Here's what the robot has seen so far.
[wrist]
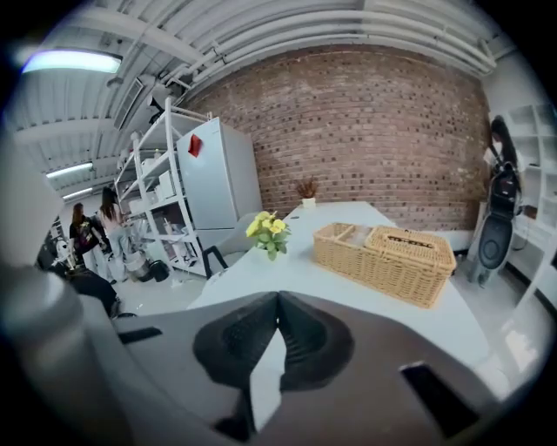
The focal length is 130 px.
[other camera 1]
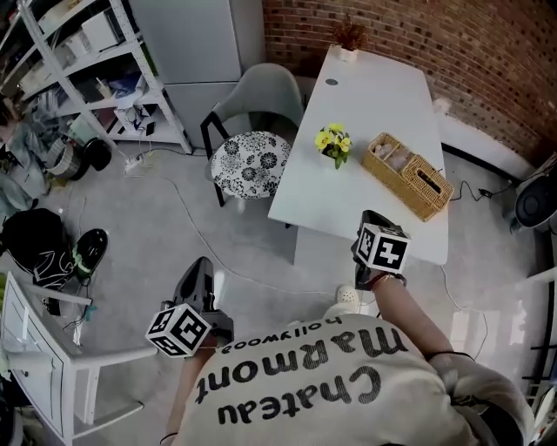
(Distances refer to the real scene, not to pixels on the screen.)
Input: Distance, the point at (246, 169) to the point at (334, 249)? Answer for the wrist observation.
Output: That's roughly 113.8 cm.
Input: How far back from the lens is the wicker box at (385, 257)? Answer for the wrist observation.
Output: 20.1 cm from the camera.
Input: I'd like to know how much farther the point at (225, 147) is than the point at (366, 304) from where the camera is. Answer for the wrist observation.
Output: Depth difference is 64.4 cm.
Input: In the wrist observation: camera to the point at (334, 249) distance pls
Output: 29.2 cm or so.
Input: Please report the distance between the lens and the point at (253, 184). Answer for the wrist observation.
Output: That's 129.9 cm.
